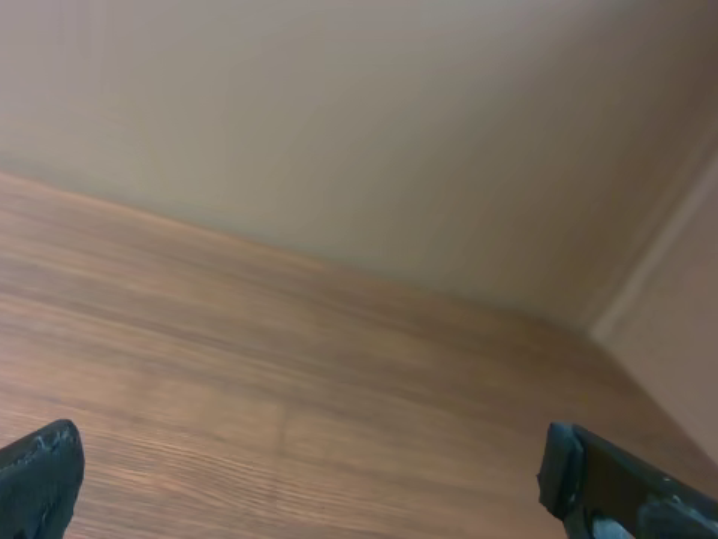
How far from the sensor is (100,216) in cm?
53.1

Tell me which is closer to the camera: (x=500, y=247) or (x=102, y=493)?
(x=102, y=493)

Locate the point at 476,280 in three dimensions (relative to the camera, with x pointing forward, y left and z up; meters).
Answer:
(0.698, -0.163, -0.016)

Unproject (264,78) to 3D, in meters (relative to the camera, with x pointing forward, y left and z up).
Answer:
(0.544, 0.109, 0.217)

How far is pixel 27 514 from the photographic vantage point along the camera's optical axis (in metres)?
0.075

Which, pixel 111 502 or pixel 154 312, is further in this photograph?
pixel 154 312

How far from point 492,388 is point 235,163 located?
38.8cm

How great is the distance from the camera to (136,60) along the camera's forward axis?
0.517m

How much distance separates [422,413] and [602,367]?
1.131 feet

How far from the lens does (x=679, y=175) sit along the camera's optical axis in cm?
66.0

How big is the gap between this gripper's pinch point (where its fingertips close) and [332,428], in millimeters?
290

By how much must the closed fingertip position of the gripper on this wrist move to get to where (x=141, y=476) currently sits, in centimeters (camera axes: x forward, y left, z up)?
(18.0, 12.0, -8.7)

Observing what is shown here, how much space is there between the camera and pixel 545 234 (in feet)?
2.223

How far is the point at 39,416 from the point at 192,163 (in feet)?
1.203

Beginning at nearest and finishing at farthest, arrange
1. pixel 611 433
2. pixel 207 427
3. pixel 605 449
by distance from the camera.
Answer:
pixel 605 449
pixel 207 427
pixel 611 433

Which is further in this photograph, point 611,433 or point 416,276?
point 416,276

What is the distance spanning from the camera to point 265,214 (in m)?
0.616

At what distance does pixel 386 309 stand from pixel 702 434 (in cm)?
37.3

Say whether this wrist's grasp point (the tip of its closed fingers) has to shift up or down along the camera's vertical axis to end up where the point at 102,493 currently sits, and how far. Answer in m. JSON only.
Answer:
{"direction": "down", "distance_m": 0.090}

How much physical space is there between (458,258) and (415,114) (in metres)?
0.206

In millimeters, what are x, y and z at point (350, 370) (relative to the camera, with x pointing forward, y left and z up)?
(446, 8, -93)

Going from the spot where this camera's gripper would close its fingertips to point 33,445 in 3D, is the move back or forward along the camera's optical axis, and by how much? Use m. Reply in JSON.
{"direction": "back", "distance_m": 0.019}

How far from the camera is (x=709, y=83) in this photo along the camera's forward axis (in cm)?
61.3

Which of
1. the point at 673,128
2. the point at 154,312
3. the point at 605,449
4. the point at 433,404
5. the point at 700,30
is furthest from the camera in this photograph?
the point at 673,128

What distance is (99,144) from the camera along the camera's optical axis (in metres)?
0.552

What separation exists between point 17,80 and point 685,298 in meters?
0.836

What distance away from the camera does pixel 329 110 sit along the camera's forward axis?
56.9 cm
